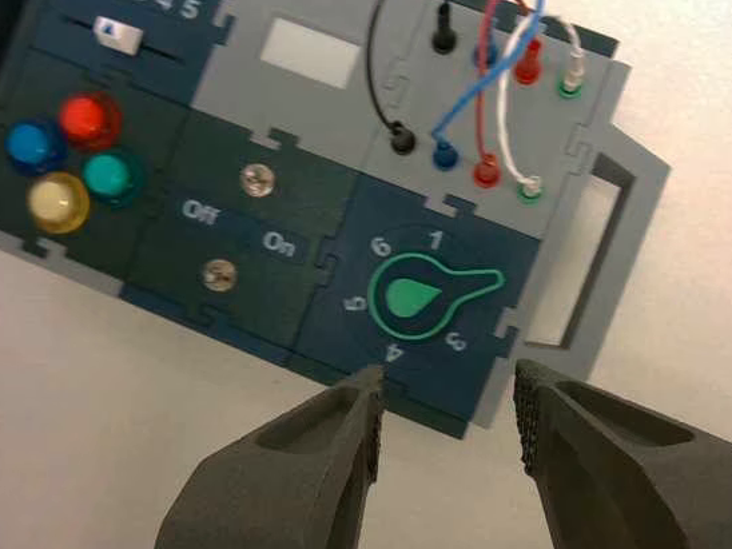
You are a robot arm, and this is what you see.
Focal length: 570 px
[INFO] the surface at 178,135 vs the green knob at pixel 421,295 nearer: the green knob at pixel 421,295
